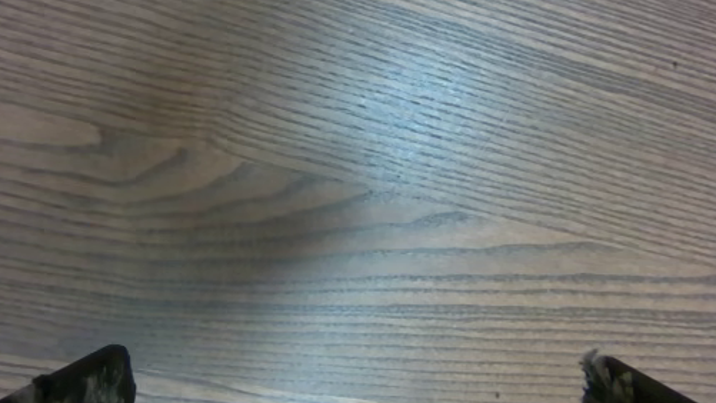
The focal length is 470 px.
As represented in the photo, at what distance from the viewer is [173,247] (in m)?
0.233

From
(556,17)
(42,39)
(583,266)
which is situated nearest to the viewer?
(42,39)

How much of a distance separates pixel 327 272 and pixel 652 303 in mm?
198

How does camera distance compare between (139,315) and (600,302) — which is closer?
(139,315)

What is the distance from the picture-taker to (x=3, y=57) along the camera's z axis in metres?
0.209

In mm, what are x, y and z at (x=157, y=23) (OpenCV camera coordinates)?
(-91, -81, 214)

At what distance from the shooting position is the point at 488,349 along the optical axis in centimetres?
26.6

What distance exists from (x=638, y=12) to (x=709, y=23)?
4.3 cm

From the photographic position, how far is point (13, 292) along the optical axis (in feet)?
0.745

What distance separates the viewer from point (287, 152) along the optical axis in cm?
23.2

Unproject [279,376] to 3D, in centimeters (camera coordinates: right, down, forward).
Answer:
(-4.3, 9.6, 25.3)

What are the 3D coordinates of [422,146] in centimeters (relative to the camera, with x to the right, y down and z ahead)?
(3.3, -2.8, 23.9)

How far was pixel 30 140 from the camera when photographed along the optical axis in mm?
216

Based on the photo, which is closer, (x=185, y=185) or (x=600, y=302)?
(x=185, y=185)

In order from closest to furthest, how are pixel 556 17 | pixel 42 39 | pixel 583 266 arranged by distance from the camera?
1. pixel 42 39
2. pixel 556 17
3. pixel 583 266

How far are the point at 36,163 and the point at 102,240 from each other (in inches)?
1.80

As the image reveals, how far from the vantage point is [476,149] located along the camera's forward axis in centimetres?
24.3

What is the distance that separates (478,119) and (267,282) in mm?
138

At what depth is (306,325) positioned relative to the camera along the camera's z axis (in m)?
0.249

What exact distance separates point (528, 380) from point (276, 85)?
22.2 cm

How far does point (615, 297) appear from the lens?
271 mm

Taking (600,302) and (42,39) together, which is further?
(600,302)

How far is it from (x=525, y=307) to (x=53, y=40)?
0.898ft
